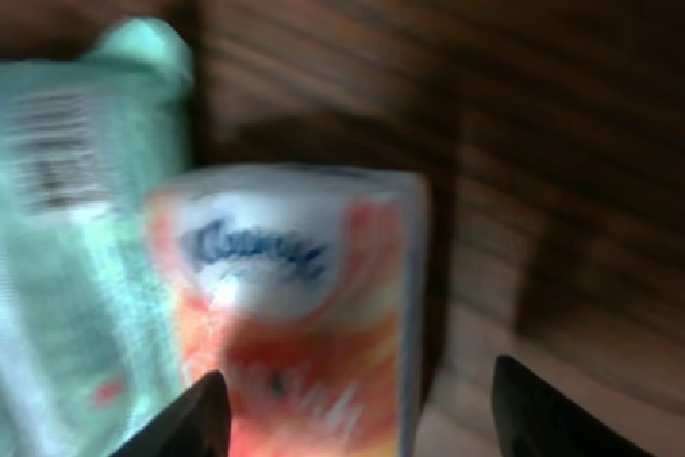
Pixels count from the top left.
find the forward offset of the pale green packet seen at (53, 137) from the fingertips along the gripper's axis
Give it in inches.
0.5
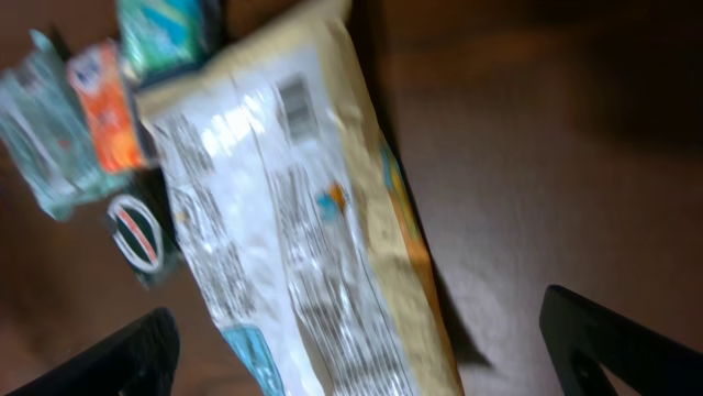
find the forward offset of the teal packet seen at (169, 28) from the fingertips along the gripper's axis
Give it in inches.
4.8
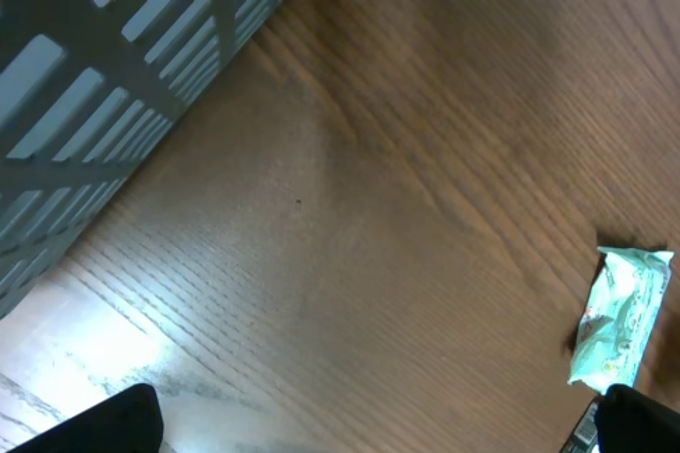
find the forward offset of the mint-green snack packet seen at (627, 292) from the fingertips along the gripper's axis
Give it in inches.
8.5
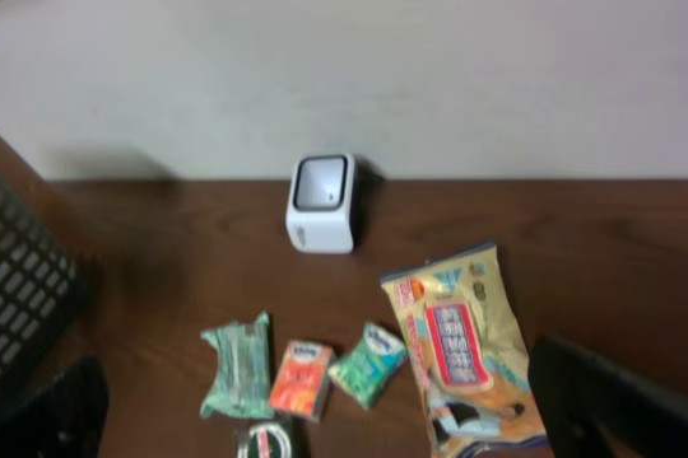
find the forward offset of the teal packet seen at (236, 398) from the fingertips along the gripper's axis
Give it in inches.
9.7
